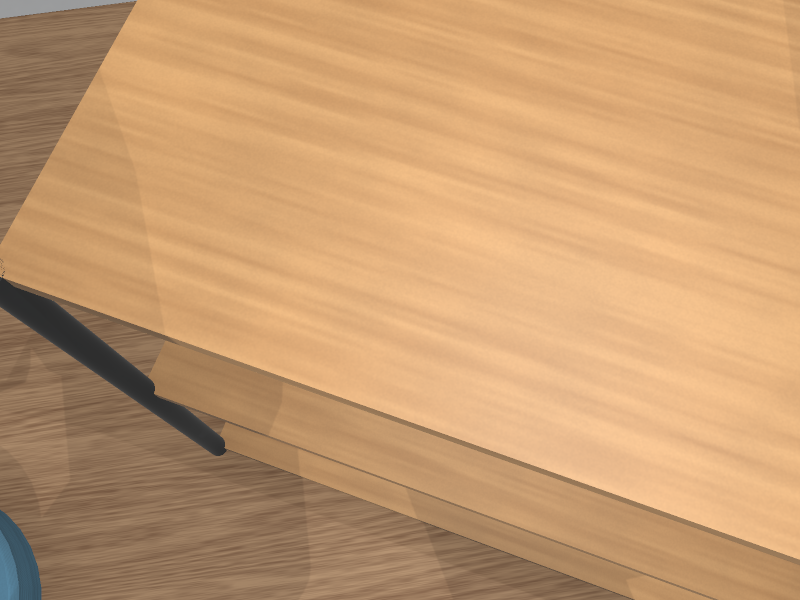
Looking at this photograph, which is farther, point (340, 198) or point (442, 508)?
point (442, 508)

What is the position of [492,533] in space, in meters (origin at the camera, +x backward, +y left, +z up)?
(-0.460, -0.051, -0.128)

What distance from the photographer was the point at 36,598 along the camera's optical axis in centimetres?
45.0

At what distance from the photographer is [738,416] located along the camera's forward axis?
0.679 feet

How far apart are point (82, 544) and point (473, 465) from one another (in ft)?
0.84

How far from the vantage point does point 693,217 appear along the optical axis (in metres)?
0.23

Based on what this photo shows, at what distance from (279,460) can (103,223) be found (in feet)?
0.89

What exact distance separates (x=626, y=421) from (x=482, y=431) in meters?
0.04

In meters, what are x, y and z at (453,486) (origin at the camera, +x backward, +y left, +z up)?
(-0.336, -0.021, -0.075)

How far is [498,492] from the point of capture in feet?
1.10

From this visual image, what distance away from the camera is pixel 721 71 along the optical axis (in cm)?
24.0

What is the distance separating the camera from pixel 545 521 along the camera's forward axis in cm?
33.0

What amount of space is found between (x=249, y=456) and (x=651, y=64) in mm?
324

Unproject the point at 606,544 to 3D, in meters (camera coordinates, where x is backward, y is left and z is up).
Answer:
(-0.327, -0.081, -0.096)

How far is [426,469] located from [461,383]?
0.14 meters

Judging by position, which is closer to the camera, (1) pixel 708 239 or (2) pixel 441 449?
(1) pixel 708 239

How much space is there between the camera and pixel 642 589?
449 millimetres

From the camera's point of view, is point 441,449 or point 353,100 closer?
point 353,100

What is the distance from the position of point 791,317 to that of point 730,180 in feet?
0.13

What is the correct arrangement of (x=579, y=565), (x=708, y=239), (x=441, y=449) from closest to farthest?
(x=708, y=239), (x=441, y=449), (x=579, y=565)

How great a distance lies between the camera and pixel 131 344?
1.666 feet

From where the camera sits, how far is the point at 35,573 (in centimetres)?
45.6

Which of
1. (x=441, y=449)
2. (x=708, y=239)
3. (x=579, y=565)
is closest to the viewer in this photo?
(x=708, y=239)
